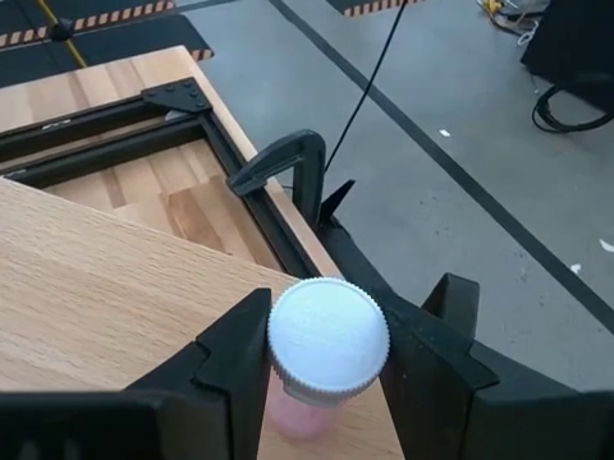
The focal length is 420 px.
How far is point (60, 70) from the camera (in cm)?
185.4
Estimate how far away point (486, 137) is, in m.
1.683
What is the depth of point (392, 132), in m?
1.688
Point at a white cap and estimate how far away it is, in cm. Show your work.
Position in the image: (328, 330)
Opposite edges: (303, 281), (352, 397)
Apparent size = √((352 - 303)² + (397 - 281)²) = 126 px
True size ≈ 2.6 cm
Depth = focal length × true size / apparent size = 420 × 2.6 / 126 = 8.7 cm
